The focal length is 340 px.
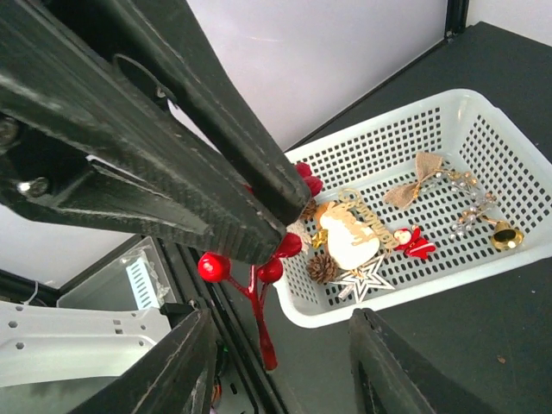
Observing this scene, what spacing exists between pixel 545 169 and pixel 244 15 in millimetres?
449

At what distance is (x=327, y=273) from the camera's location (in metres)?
0.485

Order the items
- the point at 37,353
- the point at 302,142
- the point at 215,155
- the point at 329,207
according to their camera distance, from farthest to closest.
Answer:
the point at 302,142 > the point at 329,207 > the point at 37,353 > the point at 215,155

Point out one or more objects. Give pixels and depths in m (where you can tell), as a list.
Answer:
- gold bell (505, 235): 0.441 m
- Santa (413, 242): 0.478 m
- burlap bow (423, 167): 0.529 m
- white star (360, 280): 0.481 m
- white-and-gold ornament (349, 235): 0.501 m
- red berry sprig (256, 290)

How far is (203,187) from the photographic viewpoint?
66 mm

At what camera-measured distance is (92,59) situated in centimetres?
6.0

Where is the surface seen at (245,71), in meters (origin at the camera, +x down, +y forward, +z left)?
(-0.230, 0.565, 0.046)

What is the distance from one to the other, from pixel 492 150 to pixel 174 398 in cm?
51.7

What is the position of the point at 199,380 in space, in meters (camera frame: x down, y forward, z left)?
(0.042, 0.081, 0.018)

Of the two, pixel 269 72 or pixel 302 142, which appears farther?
pixel 302 142

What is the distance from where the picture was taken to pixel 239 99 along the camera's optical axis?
7.8 centimetres

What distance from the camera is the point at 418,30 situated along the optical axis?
0.701 meters

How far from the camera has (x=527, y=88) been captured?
1.865ft

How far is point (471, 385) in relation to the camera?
39.2cm

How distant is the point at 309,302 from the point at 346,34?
483 mm

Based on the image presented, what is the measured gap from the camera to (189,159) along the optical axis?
65 mm

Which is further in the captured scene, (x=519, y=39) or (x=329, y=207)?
(x=519, y=39)

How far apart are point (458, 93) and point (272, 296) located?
40.4 centimetres
